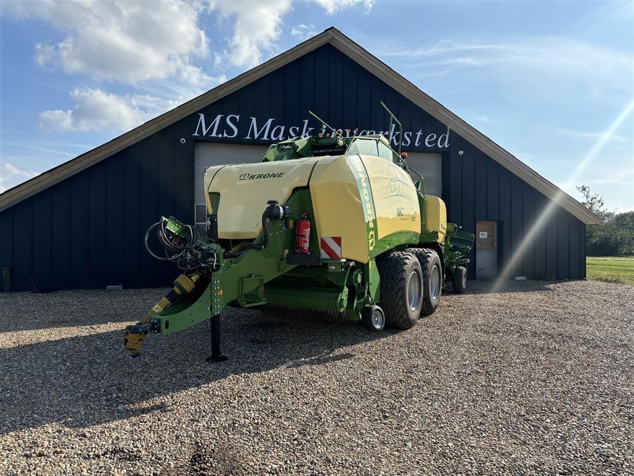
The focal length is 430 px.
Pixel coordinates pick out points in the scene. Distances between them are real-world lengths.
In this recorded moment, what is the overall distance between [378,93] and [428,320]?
24.7ft

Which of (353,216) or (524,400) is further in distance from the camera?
(353,216)

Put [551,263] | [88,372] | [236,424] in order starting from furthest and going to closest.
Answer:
[551,263] > [88,372] > [236,424]

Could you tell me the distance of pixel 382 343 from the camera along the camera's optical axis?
580cm

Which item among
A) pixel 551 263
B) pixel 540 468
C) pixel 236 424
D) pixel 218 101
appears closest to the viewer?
pixel 540 468

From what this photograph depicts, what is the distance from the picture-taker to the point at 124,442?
3098 mm

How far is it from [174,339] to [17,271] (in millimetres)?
6431

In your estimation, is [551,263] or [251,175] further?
[551,263]

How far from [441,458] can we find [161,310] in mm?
2891

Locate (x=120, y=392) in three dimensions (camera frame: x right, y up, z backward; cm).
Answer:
(-185, -146, -401)

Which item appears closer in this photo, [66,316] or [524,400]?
[524,400]

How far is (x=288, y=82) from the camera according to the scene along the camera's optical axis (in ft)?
38.3

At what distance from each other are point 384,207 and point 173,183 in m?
6.76

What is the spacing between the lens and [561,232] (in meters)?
13.4

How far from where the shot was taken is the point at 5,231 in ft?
32.1

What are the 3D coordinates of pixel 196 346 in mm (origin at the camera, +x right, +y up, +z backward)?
(-1574, -1421, -5559)

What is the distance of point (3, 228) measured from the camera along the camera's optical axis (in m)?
9.77

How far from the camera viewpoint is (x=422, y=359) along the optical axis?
5129 mm

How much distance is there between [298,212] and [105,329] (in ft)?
12.2

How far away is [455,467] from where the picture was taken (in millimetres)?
2826

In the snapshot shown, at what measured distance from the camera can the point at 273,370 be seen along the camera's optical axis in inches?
185

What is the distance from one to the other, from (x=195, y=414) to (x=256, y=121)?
911 cm

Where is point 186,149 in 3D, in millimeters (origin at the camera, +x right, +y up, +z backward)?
(-3397, 2289, -11031)
